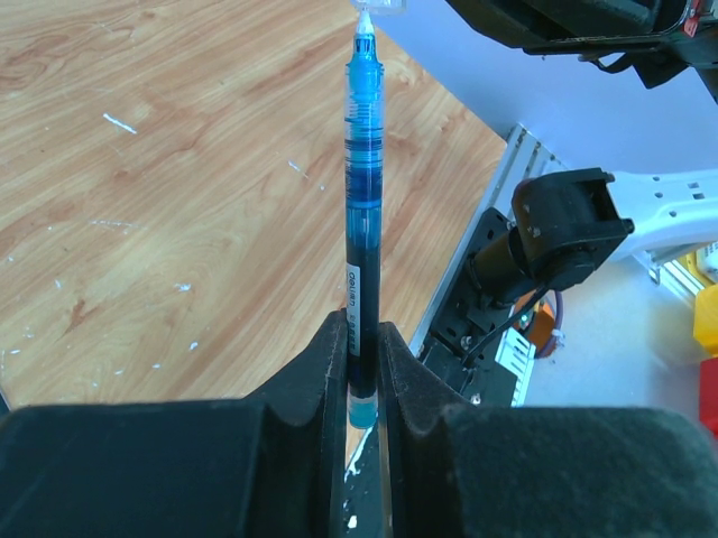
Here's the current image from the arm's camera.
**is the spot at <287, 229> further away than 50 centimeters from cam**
Nope

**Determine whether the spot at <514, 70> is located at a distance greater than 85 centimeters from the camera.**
Nope

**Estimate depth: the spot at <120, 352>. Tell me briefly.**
27.2 centimeters from the camera.

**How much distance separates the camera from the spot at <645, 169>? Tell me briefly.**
62.1 centimeters, roughly.

